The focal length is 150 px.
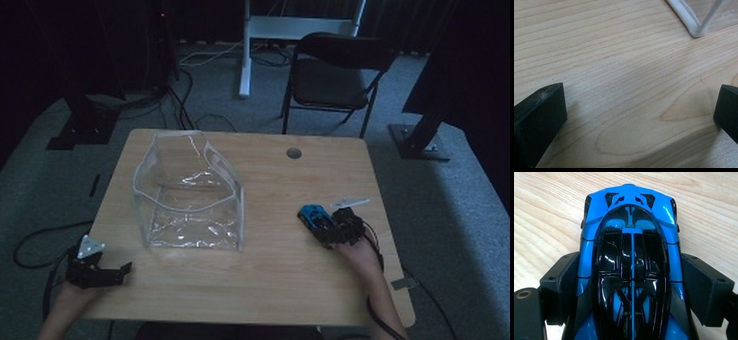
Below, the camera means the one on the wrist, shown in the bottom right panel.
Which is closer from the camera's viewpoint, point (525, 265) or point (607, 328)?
point (607, 328)

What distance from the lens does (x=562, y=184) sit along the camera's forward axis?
15.6cm

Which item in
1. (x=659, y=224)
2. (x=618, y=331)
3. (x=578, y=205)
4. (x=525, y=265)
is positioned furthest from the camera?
(x=578, y=205)

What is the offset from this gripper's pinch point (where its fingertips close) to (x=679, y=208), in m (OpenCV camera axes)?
(0.050, -0.050, 0.030)

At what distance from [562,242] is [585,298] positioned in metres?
0.08

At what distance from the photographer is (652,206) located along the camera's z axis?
0.316 feet

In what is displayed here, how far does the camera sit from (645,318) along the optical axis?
67 millimetres

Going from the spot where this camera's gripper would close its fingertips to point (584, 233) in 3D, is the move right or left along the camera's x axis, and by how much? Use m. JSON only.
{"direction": "left", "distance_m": 0.023}

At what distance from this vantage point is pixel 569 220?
13.9 cm

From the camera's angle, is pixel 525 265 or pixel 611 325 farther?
pixel 525 265

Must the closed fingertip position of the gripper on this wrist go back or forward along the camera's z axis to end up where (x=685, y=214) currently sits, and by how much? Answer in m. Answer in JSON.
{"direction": "forward", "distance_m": 0.028}

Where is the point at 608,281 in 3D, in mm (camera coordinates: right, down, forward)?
(-8, 12, 71)

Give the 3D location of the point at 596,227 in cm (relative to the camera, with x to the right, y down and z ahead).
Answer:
(-1.7, -1.7, 8.8)

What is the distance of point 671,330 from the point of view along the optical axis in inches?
2.73

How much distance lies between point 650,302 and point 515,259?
0.402 feet

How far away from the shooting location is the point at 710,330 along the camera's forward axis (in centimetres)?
9.5

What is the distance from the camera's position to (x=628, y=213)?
0.301ft

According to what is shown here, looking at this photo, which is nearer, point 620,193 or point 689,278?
point 689,278

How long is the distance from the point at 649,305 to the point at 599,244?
38 millimetres

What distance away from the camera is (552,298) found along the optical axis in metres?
0.06

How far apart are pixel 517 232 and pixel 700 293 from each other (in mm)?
155

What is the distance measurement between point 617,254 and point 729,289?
0.160ft

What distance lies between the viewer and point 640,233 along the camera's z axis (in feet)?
0.26

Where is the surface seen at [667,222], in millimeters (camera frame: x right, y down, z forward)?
(24, -19, 91)

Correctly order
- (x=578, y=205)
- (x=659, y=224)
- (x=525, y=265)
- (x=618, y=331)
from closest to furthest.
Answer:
(x=618, y=331) < (x=659, y=224) < (x=525, y=265) < (x=578, y=205)

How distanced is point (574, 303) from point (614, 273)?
0.97 inches

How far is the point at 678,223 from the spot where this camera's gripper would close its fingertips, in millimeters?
63
